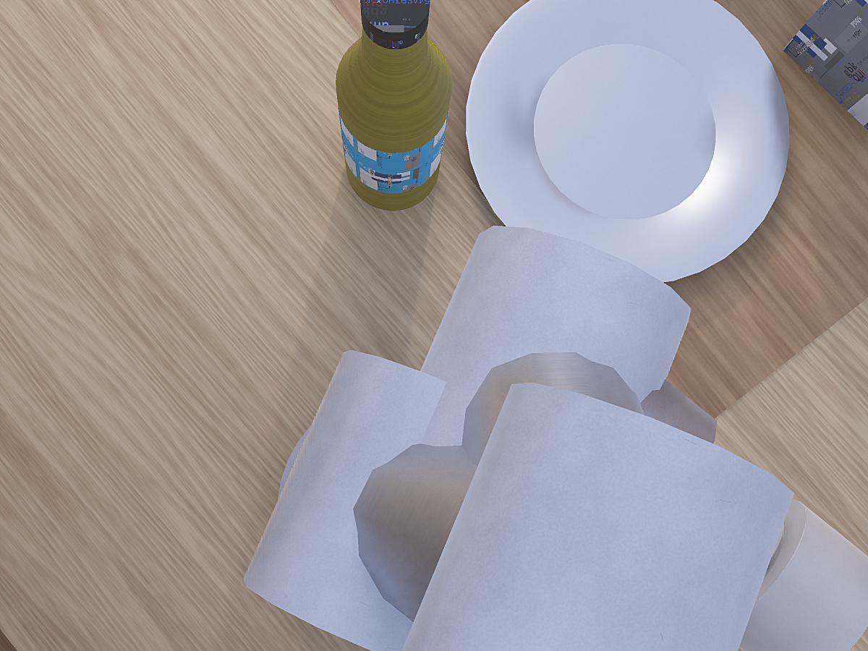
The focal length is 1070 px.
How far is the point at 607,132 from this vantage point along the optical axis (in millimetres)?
693

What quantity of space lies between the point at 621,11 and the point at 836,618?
413 millimetres

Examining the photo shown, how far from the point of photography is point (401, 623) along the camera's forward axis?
17.34 inches

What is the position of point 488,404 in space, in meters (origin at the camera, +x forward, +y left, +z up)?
(0.426, -0.022, -0.032)

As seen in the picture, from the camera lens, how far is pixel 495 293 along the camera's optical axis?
45.5 cm

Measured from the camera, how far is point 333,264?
26.62 inches

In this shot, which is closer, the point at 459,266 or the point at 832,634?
the point at 832,634

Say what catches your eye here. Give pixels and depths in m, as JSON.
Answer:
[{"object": "plate", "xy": [630, 129], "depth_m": 0.694}]

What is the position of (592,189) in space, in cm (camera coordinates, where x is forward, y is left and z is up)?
(68.6, -10.2, 8.7)

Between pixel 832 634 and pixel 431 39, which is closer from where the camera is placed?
pixel 832 634

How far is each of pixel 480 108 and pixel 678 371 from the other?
0.21 m

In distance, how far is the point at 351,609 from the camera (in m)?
0.44

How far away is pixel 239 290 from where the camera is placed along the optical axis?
0.67 metres

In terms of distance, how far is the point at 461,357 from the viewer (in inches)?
17.86

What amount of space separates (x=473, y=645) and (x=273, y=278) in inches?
15.05

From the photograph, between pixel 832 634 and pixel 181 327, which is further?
pixel 181 327

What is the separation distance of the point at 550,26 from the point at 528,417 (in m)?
0.41

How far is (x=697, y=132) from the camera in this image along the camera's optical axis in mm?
696
